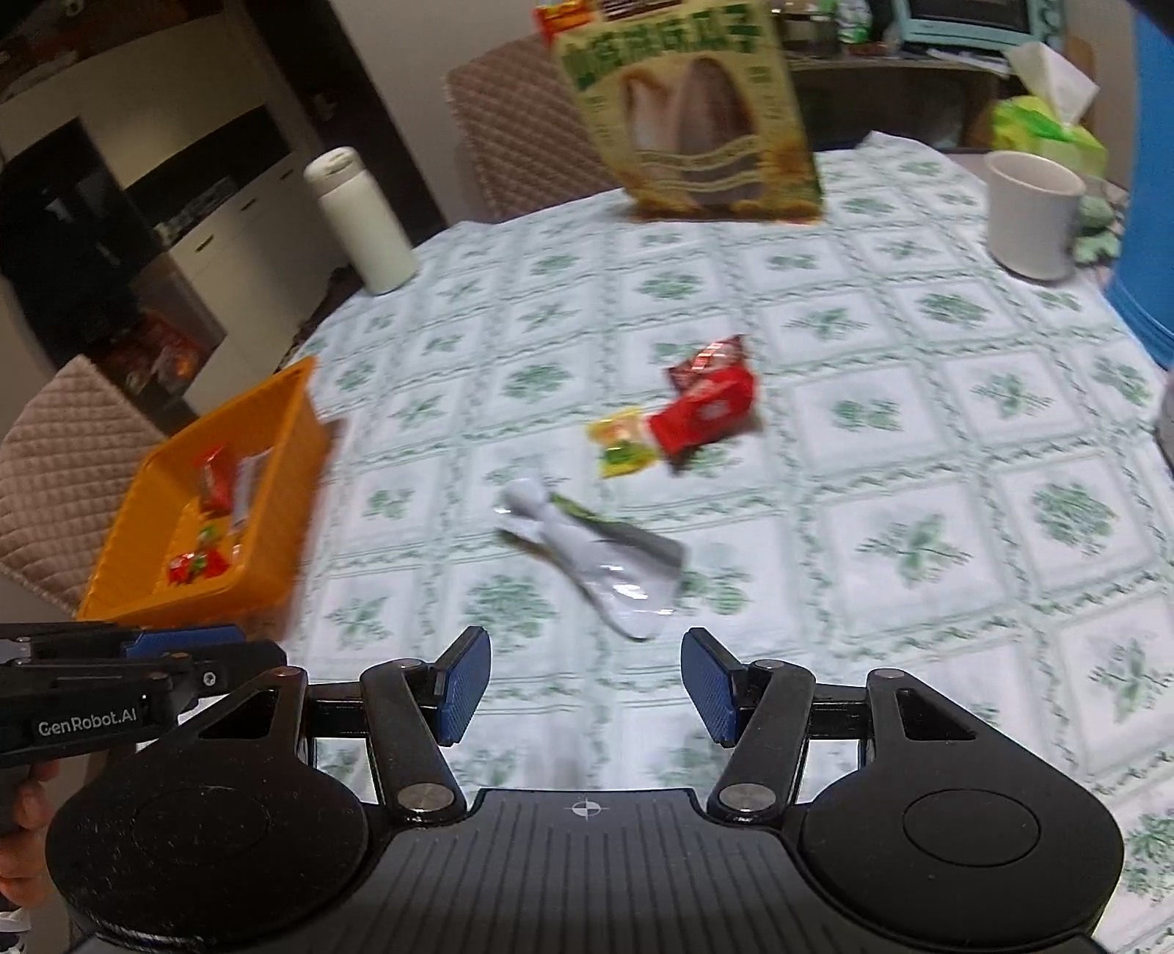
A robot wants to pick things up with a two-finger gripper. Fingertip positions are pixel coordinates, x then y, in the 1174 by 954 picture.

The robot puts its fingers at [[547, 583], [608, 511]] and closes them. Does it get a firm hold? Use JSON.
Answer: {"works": true}

